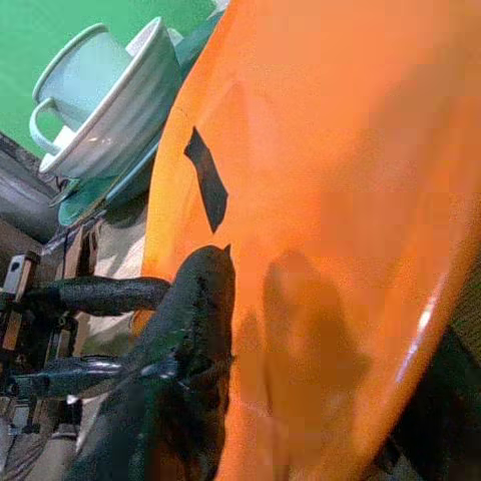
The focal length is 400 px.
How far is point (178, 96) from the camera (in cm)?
22.9
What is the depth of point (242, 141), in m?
0.167
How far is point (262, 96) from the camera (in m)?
0.156
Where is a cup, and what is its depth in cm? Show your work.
Position in the image: (88, 65)
Opposite edges: (32, 136), (112, 36)
Size in the image = √((112 − 32)² + (136 − 36)²) = 128 px
Physical size ≈ 9.9 cm
Depth = focal length × physical size / size in the image = 400 × 9.9 / 128 = 30.9 cm
